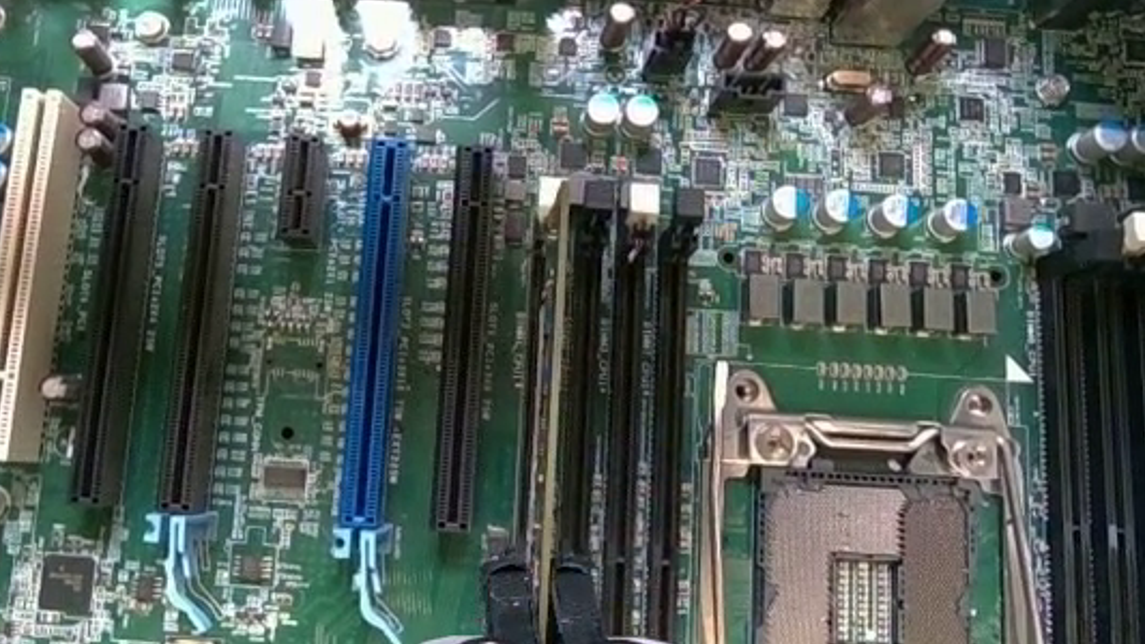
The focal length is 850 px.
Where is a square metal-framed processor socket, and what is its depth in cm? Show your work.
Location: (856, 559)
Opposite edges: (700, 540), (1031, 570)
Apparent size = √((1031 − 700)² + (570 − 540)²) = 332 px
Actual size ≈ 7.6 cm
Depth = focal length × actual size / apparent size = 850 × 7.6 / 332 = 19.5 cm
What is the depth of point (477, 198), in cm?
19.9
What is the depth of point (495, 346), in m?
0.20
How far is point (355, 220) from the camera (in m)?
0.21
